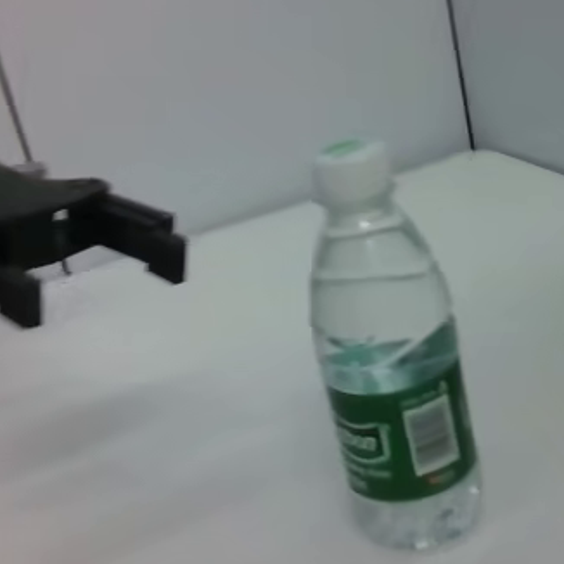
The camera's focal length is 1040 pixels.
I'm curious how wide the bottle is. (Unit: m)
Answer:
I'd estimate 0.059 m.
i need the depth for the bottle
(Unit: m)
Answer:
0.421 m from the camera.
